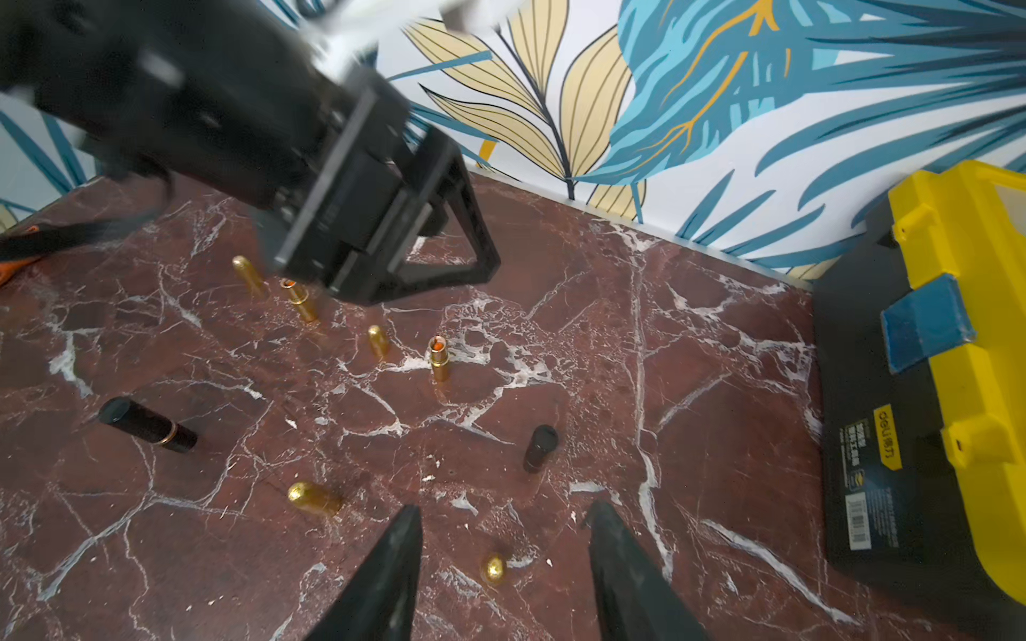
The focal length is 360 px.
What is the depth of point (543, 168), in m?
0.557
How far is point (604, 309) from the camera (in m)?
0.444
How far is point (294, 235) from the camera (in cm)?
11.0
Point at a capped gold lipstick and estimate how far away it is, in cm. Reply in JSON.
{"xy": [495, 567], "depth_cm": 24.0}
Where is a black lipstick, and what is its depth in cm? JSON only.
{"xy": [148, 425], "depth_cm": 28.6}
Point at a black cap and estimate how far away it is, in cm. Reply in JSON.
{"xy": [541, 450], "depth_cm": 27.8}
